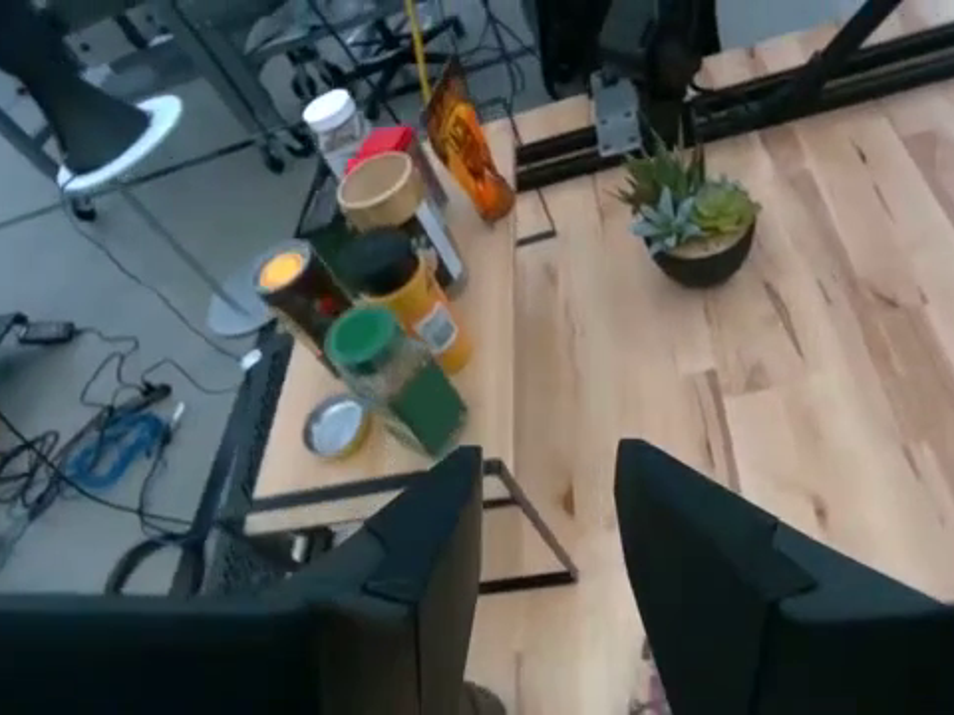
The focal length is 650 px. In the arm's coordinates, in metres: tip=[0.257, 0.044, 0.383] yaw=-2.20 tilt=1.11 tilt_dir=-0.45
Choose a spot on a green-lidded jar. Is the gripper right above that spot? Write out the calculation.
Green-lidded jar: pixel (392, 374)
Where the gripper would land: below the picture
Error right in the picture ≈ -0.127 m
Error up in the picture ≈ 0.182 m
Picture right, in the arm's axes = (cos(yaw), sin(yaw)) = (cos(-2.20), sin(-2.20)) = (-0.589, -0.808)
Picture up, in the arm's axes = (-sin(yaw), cos(yaw)) = (0.808, -0.589)
Move = error right × picture right + error up × picture up = -0.127 × (-0.589, -0.808) + 0.182 × (0.808, -0.589) = (0.222, -0.005) m
Target = tip + move = (0.257, 0.044) + (0.222, -0.005) = (0.479, 0.039) m
Distance to move = √(0.222² + (-0.005)²) = 0.222 m
Lined up (within 0.02 m)? 0.222 ≥ 0.02, so no
